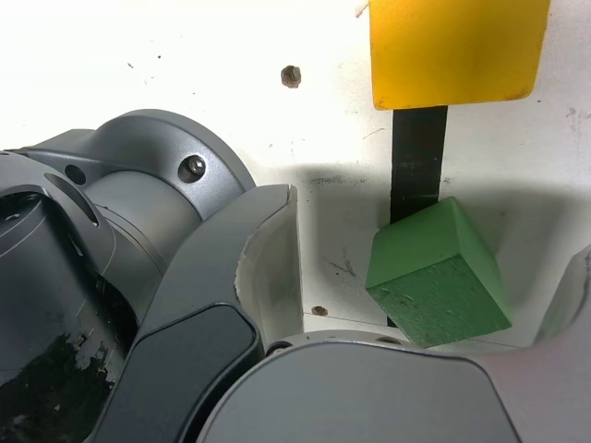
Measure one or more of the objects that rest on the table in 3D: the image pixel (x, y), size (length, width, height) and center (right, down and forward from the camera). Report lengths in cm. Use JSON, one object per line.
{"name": "green cube", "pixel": [430, 270], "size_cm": [4.1, 4.0, 4.1], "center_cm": [6.0, 2.0, 15.2]}

